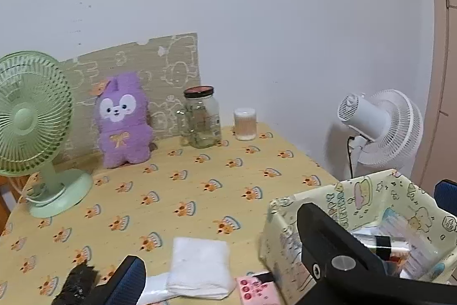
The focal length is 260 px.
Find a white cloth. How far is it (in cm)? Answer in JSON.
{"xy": [201, 268], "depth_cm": 27.6}
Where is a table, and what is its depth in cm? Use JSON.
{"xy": [171, 188], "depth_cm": 47.5}
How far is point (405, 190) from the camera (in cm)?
28.3
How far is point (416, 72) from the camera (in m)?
0.874
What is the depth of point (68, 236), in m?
0.367
